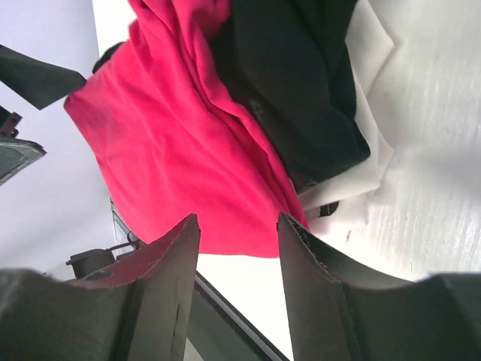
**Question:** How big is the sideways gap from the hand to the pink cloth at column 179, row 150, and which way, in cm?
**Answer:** left: 4.6 cm

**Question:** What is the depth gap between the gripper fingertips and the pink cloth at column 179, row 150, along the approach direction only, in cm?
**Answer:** around 8.1 cm

